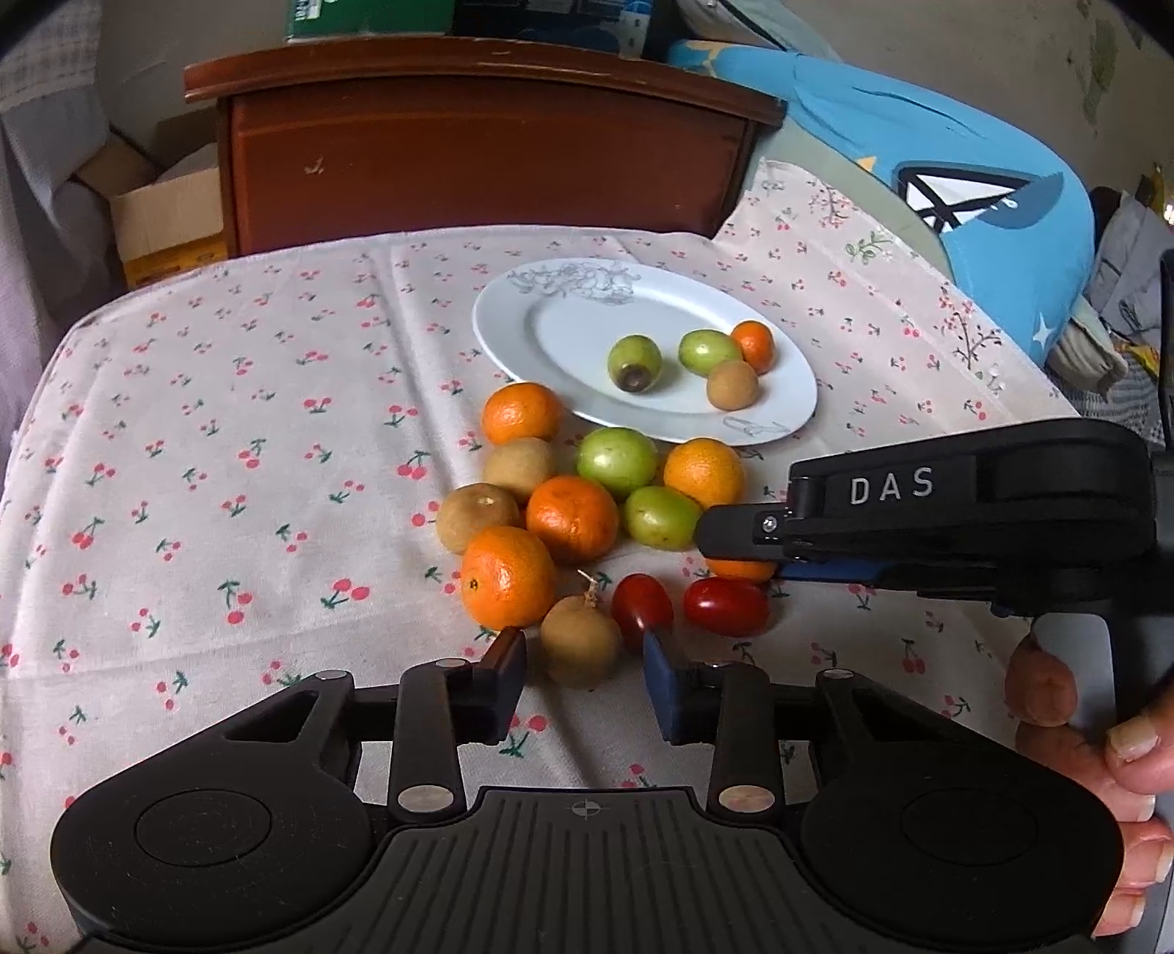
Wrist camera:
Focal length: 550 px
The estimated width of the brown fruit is 1.0 in.
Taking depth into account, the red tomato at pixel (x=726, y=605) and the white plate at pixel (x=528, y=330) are 7.5 in apart.
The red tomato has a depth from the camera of 7.0 in.
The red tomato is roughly 0.8 in across.
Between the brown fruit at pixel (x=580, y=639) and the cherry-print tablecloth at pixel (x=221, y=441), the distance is 7.4 in.
